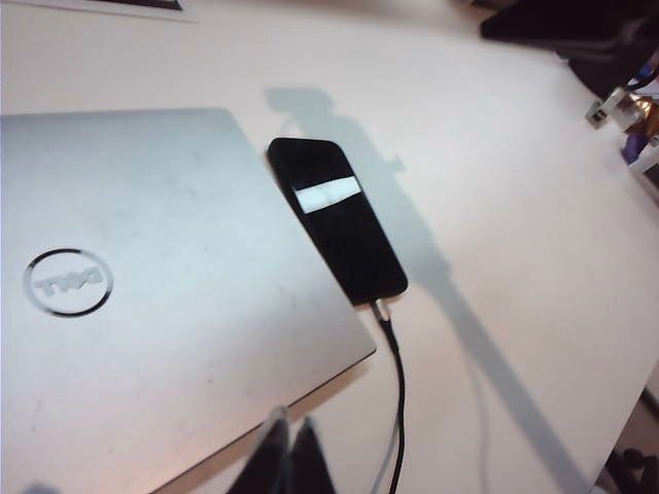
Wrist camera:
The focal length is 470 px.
The phone at [337, 216] lies roughly 30.8 cm from the fingertips.
